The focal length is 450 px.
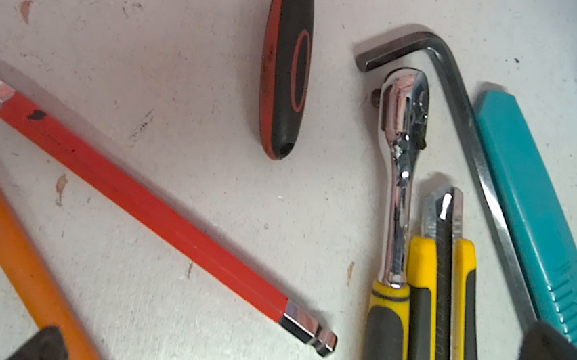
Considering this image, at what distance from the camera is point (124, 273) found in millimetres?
183

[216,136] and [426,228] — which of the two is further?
[426,228]

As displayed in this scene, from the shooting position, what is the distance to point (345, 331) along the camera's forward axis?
0.693 ft

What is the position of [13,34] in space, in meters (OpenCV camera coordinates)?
(-0.102, -0.051, 0.163)

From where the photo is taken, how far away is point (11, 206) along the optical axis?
0.558 ft

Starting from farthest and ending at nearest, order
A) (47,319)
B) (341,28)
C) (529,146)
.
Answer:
1. (529,146)
2. (341,28)
3. (47,319)

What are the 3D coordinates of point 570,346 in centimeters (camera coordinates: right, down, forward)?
(5.3, 2.8, 9.1)

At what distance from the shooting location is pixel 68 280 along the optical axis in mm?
178

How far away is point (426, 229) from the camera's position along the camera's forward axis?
0.21 meters

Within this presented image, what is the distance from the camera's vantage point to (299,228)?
7.90 inches

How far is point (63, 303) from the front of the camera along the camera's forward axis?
0.17 meters

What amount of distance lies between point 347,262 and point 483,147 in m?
0.08

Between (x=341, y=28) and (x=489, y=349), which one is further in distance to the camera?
(x=489, y=349)

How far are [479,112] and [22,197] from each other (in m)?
0.20

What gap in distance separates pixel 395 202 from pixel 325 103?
0.161ft

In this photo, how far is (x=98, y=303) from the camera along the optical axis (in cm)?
18.2

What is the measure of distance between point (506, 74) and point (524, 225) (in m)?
0.07

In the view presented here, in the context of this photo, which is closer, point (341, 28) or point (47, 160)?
point (47, 160)

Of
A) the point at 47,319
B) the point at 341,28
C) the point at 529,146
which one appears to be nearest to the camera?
the point at 47,319

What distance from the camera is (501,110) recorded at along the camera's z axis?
0.696 feet

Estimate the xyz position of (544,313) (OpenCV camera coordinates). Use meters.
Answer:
(0.120, 0.056, 0.226)

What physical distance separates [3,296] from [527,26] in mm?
255

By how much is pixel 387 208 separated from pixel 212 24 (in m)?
0.10
